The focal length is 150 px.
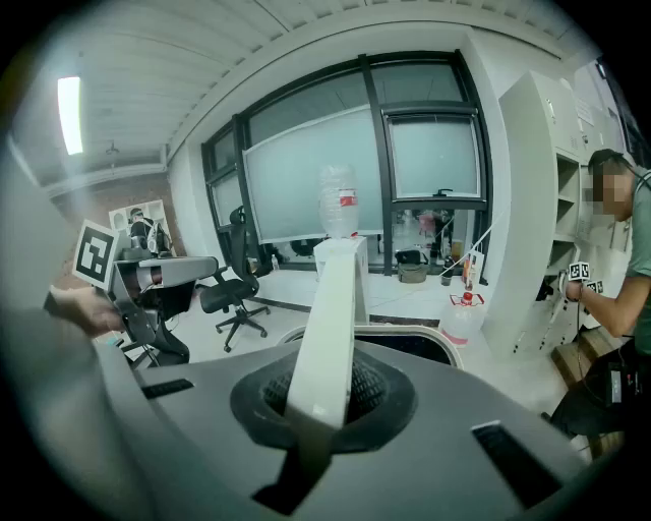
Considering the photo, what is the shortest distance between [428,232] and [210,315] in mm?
2830

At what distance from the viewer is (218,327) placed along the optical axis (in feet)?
4.803

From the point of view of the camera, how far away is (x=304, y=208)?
165.3 cm

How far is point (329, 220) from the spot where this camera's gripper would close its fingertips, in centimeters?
92.5

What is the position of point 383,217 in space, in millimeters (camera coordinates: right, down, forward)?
(505, -405, 1301)

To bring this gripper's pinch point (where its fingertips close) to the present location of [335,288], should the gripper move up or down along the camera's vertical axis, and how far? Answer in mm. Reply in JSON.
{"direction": "up", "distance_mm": 36}

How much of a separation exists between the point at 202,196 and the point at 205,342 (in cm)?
226.0

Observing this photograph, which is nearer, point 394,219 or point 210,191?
point 394,219

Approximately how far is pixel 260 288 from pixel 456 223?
7.665 ft

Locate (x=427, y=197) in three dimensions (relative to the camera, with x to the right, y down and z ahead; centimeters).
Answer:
(85.4, -55.2, 112.4)

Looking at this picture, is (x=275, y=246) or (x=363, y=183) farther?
(x=275, y=246)

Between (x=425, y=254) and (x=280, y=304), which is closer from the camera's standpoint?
(x=425, y=254)

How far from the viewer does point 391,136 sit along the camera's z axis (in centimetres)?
108.3

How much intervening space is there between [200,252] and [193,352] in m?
1.766

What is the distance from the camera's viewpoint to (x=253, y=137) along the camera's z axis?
5.410ft

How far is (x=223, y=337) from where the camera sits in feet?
4.610

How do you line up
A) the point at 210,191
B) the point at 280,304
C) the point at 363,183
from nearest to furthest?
the point at 363,183 → the point at 280,304 → the point at 210,191

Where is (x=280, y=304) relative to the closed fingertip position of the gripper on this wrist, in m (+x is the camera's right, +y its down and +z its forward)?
(-0.579, 0.472, 1.745)

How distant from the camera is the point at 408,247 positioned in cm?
151.8

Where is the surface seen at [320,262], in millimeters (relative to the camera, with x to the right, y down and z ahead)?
(-43, -5, 1050)

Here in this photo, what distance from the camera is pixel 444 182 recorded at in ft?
3.497

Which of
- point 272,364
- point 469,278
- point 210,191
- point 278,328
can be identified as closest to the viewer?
point 272,364

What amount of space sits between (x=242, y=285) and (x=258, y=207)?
1.118 meters

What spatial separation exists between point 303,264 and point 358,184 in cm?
113.6

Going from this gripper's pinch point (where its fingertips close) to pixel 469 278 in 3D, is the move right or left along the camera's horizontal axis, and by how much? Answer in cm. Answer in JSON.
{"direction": "right", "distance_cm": 117.7}

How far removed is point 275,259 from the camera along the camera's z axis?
199.3 cm

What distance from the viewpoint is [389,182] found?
118.9cm
